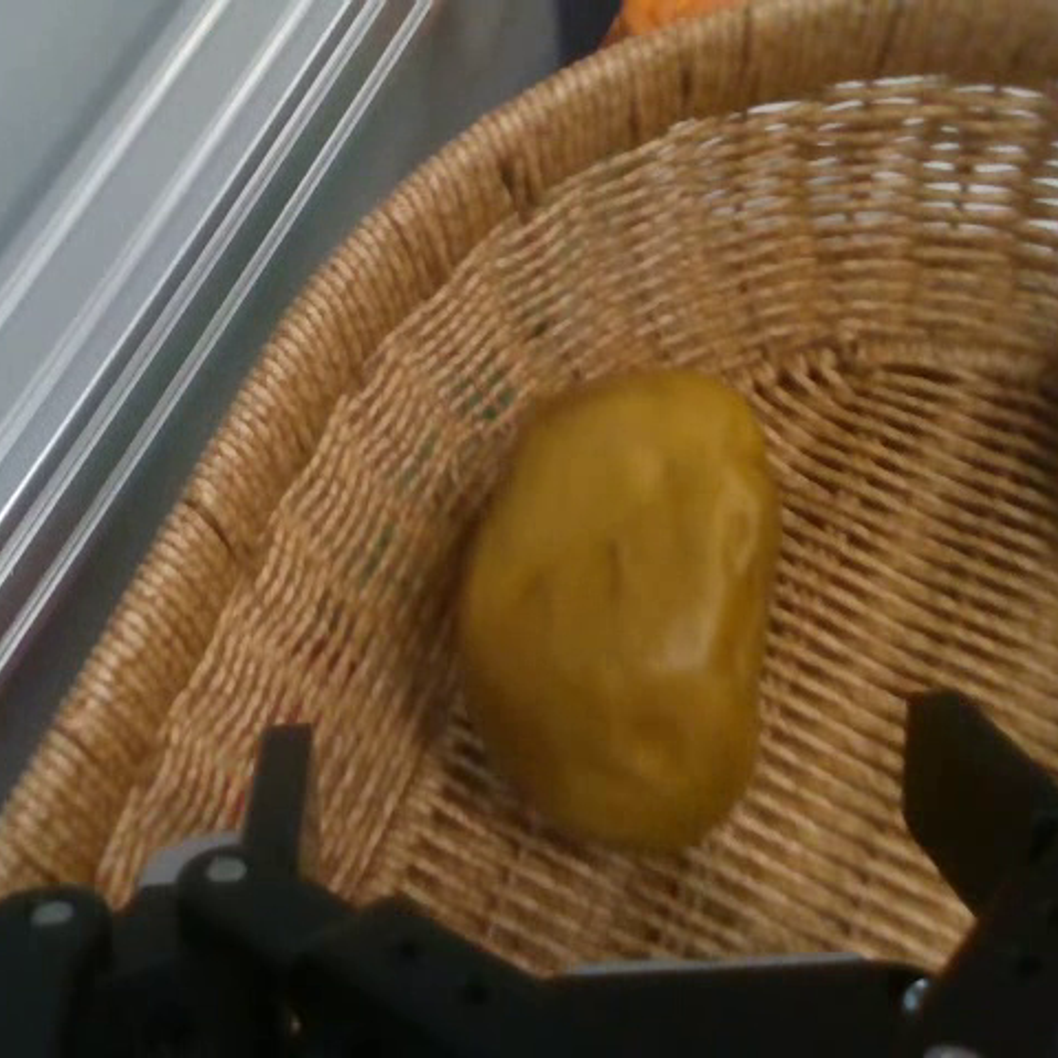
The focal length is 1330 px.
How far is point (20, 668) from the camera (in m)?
0.43
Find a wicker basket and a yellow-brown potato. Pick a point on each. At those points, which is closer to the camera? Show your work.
Wicker basket: pixel (318, 508), depth: about 26.6 cm
Yellow-brown potato: pixel (622, 609), depth: about 24.1 cm
Comparison: 24.1 < 26.6
Closer: yellow-brown potato
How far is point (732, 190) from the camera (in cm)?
29.5
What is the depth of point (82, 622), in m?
0.47
